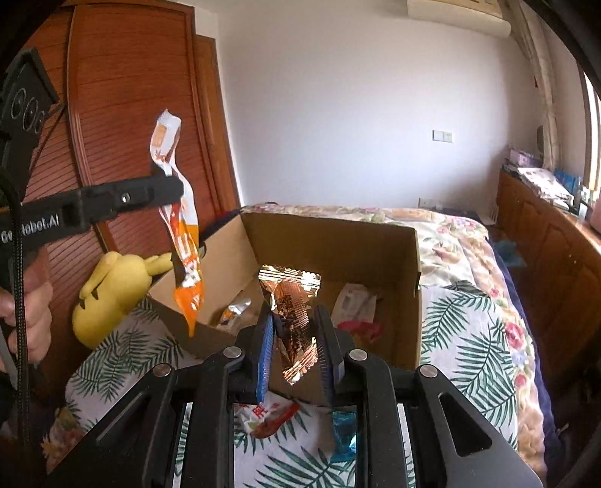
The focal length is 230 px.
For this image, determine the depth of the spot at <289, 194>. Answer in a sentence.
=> The spot at <289, 194> sits about 225.1 centimetres away.
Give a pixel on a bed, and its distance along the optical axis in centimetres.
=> <471, 319>, 29.0 centimetres
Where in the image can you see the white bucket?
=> This image doesn't seem to have a white bucket in it.
